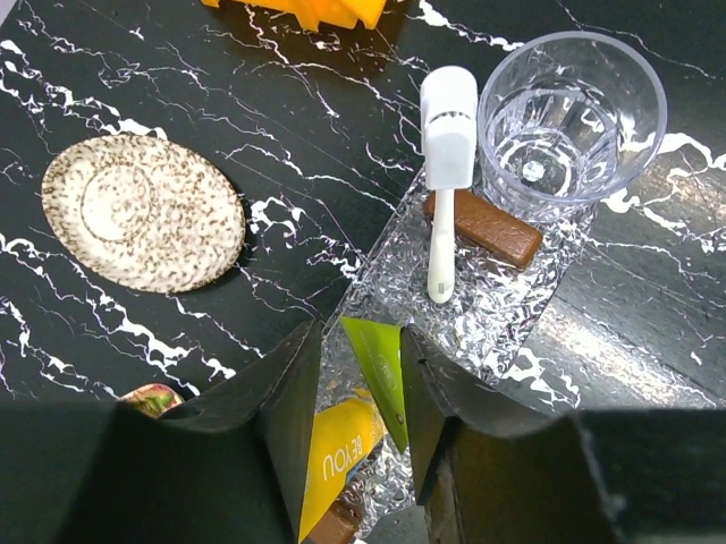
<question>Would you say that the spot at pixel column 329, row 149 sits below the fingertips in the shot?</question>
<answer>no</answer>
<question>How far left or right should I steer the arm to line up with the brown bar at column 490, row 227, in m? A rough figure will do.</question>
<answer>0.06 m to the right</answer>
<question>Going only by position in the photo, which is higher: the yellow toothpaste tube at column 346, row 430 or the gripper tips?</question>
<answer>the gripper tips</answer>
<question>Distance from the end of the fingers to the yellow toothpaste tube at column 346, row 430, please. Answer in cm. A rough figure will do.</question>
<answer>7 cm</answer>
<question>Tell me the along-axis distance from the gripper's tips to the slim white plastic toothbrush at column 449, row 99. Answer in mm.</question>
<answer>26 mm</answer>
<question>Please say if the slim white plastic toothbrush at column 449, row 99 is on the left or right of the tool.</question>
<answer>right</answer>
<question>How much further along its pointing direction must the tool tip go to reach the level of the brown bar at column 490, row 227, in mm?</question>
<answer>77 mm</answer>
